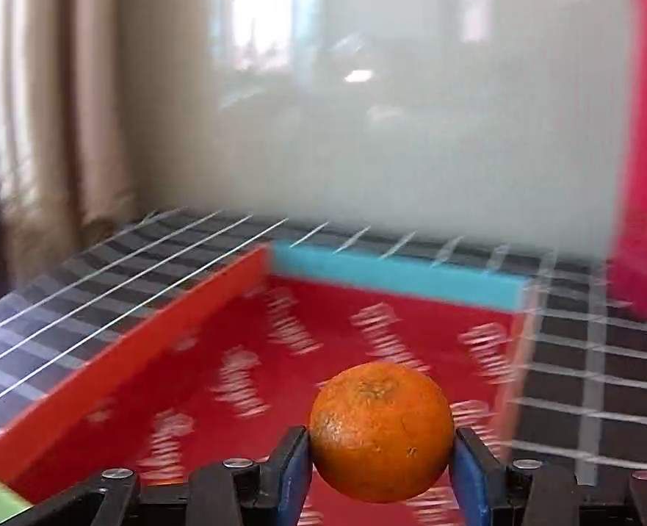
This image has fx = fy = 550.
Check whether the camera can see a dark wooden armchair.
No.
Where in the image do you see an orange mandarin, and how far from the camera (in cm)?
381,433, 12.0 centimeters
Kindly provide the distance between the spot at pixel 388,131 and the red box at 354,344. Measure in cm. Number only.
28.0
